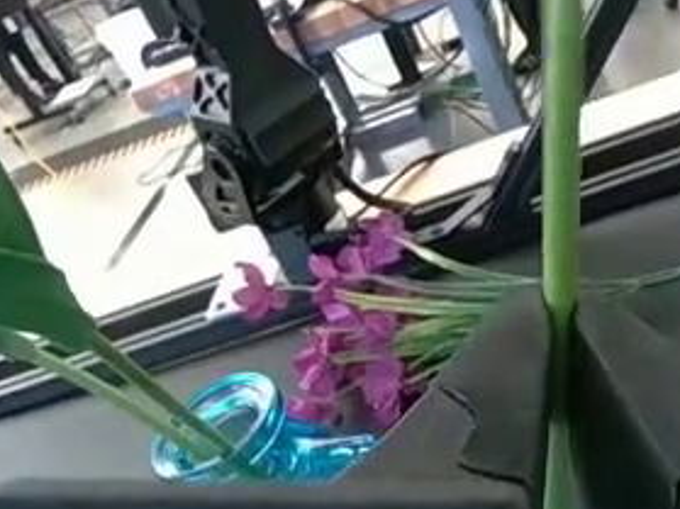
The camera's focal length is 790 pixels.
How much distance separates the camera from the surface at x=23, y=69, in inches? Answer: It's about 197.0 inches away.
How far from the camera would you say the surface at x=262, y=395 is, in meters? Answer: 0.280 meters, roughly.
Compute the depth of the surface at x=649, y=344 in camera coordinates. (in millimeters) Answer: Roughly 82 millimeters from the viewpoint.
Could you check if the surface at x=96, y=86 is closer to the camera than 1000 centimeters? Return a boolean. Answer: true
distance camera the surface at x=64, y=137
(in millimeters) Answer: Around 5076 millimeters.
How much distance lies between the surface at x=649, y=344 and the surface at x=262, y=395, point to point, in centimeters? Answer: Estimated: 21.0 centimeters.
